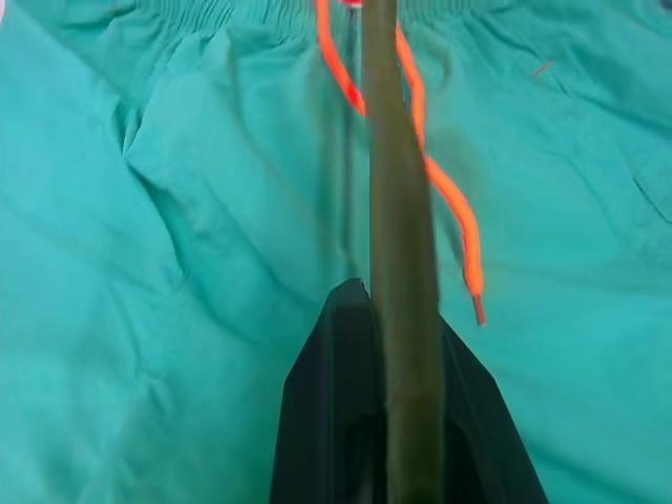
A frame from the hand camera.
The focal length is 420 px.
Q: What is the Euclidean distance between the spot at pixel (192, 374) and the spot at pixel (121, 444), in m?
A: Close to 0.030 metres.
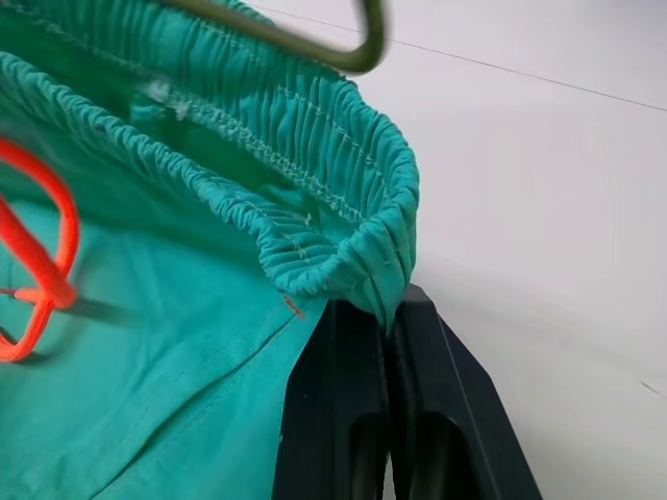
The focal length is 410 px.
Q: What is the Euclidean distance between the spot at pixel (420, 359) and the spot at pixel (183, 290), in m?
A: Close to 0.112 metres.
